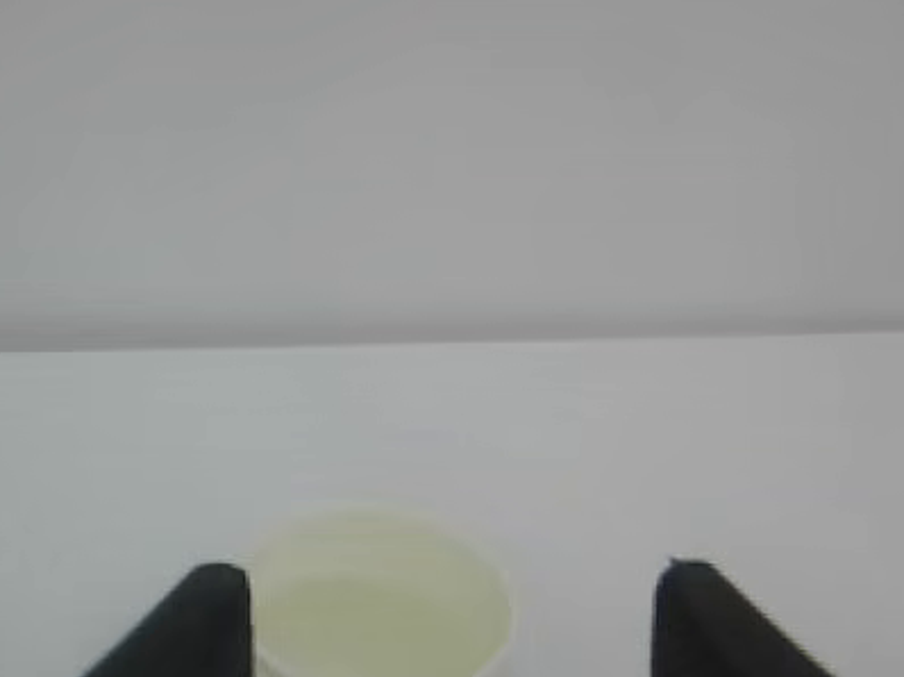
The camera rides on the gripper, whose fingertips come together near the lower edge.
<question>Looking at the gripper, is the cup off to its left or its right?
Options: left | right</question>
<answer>left</answer>
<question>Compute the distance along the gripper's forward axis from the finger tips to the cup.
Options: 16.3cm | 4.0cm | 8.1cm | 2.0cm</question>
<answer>16.3cm</answer>
